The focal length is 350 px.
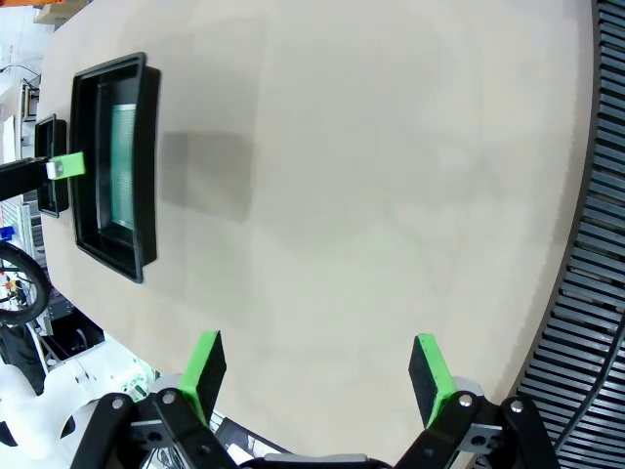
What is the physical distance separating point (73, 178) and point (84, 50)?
32.3 centimetres

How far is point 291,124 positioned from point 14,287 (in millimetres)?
1970

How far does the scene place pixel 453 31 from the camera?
196mm

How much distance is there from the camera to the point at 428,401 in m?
0.101

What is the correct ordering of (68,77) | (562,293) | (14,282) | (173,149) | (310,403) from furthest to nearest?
(14,282) > (68,77) > (173,149) > (310,403) > (562,293)

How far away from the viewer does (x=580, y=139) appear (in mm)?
170

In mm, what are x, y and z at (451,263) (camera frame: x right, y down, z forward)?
(99, 14, 234)

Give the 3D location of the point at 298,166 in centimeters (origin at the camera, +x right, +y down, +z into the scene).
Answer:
(-1.2, -6.2, 28.0)

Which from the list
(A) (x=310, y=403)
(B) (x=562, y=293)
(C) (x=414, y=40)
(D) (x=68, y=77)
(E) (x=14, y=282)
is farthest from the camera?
(E) (x=14, y=282)

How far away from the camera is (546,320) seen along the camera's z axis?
19.3cm

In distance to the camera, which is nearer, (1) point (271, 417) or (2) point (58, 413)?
(1) point (271, 417)

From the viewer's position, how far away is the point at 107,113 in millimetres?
292

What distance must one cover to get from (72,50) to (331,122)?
559mm

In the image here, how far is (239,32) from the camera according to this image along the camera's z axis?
0.280 meters

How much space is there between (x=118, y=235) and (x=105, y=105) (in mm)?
137

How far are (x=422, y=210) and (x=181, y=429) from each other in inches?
8.21

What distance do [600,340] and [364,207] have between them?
20.0cm

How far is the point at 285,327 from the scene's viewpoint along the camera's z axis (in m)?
0.323

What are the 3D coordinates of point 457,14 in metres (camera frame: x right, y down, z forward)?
(0.100, -0.159, 0.191)

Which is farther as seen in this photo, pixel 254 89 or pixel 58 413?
pixel 58 413

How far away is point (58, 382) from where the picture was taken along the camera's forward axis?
1.968ft

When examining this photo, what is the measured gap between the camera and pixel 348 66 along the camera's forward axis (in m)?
0.240

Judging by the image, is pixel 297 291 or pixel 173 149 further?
pixel 173 149
